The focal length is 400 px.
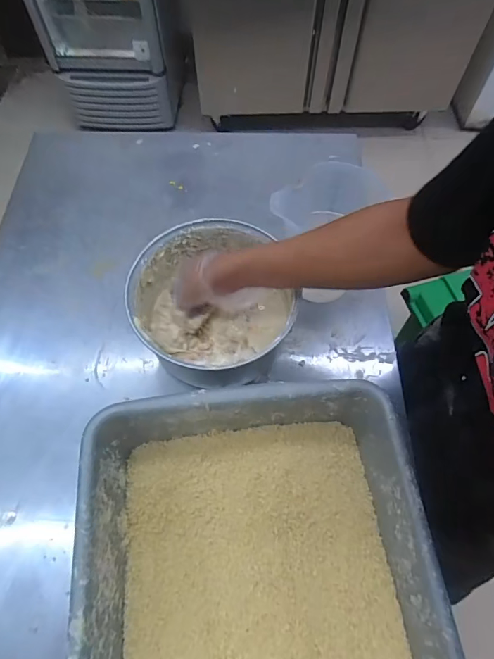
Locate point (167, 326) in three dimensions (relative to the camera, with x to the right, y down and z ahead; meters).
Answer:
(-0.117, -0.005, 0.583)

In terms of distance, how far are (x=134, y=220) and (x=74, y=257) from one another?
0.13 m

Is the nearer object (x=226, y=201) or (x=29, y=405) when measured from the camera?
(x=29, y=405)

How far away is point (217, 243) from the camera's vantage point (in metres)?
0.62

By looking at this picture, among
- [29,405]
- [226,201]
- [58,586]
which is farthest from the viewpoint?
[226,201]

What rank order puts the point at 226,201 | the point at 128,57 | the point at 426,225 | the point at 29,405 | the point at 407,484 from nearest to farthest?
1. the point at 426,225
2. the point at 407,484
3. the point at 29,405
4. the point at 226,201
5. the point at 128,57

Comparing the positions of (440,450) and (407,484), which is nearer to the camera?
(407,484)

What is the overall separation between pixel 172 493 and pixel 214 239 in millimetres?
362

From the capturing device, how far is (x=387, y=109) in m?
2.03

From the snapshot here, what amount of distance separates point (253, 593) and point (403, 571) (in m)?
0.16

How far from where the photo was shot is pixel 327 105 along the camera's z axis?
1.99 m

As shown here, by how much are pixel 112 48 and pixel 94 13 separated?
16.5 cm

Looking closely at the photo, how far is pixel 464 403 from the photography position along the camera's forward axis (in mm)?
460

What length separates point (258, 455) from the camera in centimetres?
48.6

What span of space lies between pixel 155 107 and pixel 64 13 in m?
0.53

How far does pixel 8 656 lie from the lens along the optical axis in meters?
0.46

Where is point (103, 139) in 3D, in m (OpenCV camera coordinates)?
(-0.319, -0.421, 0.882)

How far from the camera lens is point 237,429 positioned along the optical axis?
498mm

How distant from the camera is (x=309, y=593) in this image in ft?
1.44

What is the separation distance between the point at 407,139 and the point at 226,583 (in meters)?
2.31

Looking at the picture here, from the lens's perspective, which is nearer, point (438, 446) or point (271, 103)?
point (438, 446)

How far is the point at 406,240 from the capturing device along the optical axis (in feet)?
1.26

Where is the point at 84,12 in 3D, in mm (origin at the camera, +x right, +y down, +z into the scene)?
(-744, -1454, 1827)
